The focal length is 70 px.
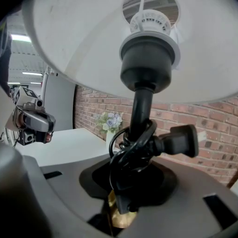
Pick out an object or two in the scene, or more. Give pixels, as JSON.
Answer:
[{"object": "coiled black cord", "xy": [128, 154]}]

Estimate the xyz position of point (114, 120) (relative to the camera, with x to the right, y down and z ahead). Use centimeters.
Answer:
(-2.8, 0.8, 48.8)

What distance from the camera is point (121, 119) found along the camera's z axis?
1.701 ft

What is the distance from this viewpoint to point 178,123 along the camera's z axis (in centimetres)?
32.2

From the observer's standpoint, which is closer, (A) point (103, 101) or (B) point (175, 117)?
(B) point (175, 117)

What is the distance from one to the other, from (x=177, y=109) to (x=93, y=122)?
863mm

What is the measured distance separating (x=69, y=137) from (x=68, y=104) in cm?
72.8

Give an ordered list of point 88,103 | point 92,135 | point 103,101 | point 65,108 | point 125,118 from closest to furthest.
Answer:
point 125,118, point 103,101, point 92,135, point 88,103, point 65,108

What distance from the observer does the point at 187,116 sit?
0.942 ft

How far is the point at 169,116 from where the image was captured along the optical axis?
35.2cm

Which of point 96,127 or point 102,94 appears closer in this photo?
point 102,94

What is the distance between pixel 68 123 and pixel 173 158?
155.5cm

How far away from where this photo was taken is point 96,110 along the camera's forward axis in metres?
0.819

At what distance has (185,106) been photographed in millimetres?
291

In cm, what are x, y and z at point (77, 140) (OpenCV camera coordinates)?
(-44.0, 21.5, 67.7)

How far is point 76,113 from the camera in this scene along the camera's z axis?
4.201ft

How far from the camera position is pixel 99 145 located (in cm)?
63.1

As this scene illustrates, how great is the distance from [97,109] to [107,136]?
376mm
